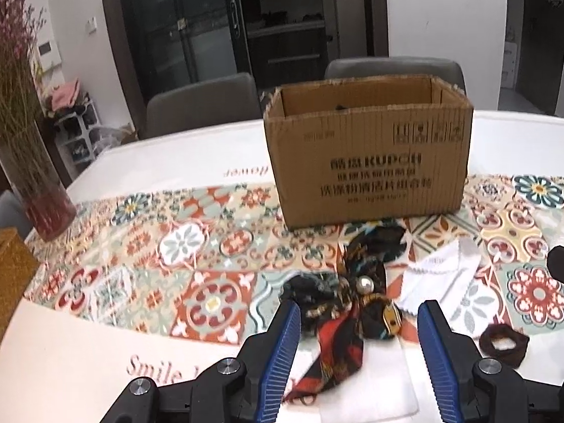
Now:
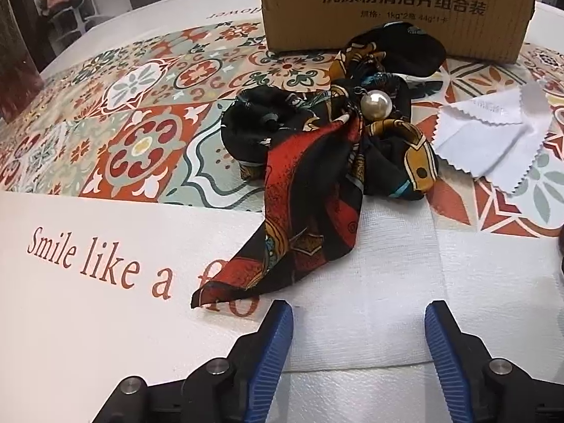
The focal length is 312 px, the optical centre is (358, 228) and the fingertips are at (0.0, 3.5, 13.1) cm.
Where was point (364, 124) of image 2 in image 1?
[360, 301]
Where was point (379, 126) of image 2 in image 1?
[367, 300]
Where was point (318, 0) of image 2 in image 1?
[318, 194]
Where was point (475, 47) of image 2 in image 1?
[428, 207]
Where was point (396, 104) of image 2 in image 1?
[376, 280]
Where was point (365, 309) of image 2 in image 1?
[371, 394]
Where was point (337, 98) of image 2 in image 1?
[343, 288]
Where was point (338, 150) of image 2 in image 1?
[349, 323]
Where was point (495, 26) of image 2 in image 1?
[441, 190]
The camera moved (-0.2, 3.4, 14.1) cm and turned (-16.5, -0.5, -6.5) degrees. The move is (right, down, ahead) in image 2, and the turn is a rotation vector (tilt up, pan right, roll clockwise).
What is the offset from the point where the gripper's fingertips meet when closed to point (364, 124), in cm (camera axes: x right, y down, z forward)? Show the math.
Same point in image 1: (360, 301)
Lens distortion: small
Without the rotation = (360, 301) rotated by (16.5, 0.5, 6.5) degrees = (360, 210)
Shift in y = 210 - 124 = 86 px
Pixels from centre = 210 - 228 = -18 px
Depth = (focal length * move down - pixels from centre * move ahead) / shift = (312 * 3.4 - (-18) * 14.1) / 86 = (1060.8 - (-253.8)) / 86 = 1314.6 / 86 = 15.3 cm
Right of the camera ~ 0.3 cm
Down from the camera ~ -5.3 cm
Offset = (right, down, depth) - fingertips = (0.3, -5.3, 15.3) - (0.0, 3.5, 13.1) = (0.3, -8.8, 2.2) cm
Between the fingers? no
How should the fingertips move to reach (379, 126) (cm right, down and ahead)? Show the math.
Same point in image 1: (367, 300)
Lens distortion: small
Without the rotation = (367, 300) rotated by (16.5, 0.5, 6.5) degrees = (367, 210)
Shift in y = 210 - 126 = 84 px
Pixels from centre = 210 - 228 = -18 px
Depth = (focal length * move down - pixels from centre * move ahead) / shift = (312 * 3.4 - (-18) * 14.1) / 84 = (1060.8 - (-253.8)) / 84 = 1314.6 / 84 = 15.6 cm
Right of the camera ~ 1.1 cm
Down from the camera ~ -5.3 cm
Offset = (right, down, depth) - fingertips = (1.1, -5.3, 15.6) - (0.0, 3.5, 13.1) = (1.1, -8.8, 2.5) cm
Between the fingers? no
